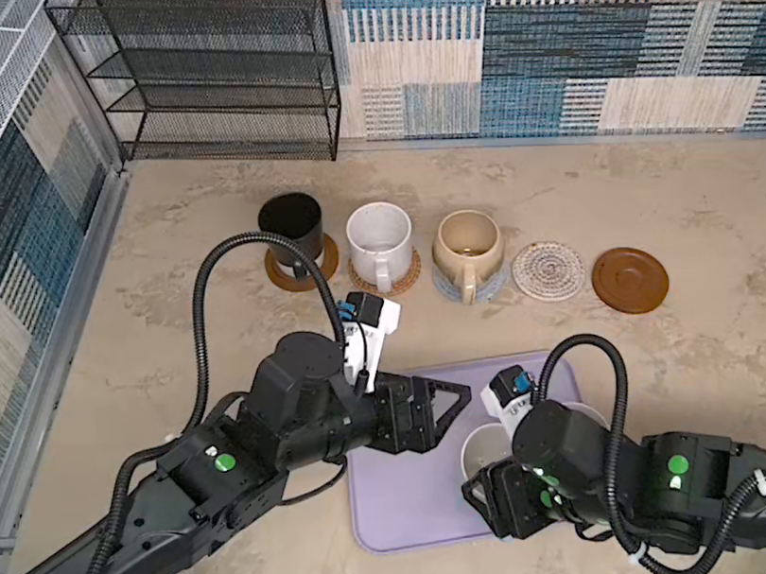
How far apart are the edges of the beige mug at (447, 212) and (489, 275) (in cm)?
10.8
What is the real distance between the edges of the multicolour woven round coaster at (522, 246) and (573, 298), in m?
0.107
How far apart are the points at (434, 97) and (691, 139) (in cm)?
45.8
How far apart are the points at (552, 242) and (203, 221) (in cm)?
55.1
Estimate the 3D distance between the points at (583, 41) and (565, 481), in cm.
74.1
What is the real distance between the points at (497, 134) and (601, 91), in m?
0.191
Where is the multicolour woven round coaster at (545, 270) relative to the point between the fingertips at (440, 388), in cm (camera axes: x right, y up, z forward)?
15.8, 9.8, 30.4
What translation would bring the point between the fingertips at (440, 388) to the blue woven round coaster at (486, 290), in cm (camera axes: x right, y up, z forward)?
7.0, 7.1, 28.5
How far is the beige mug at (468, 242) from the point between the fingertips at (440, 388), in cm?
32.1
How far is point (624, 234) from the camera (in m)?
1.118
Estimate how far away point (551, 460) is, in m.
0.569
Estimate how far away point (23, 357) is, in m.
0.993
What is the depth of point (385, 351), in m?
0.681
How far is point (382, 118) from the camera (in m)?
1.227
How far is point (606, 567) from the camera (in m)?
0.813
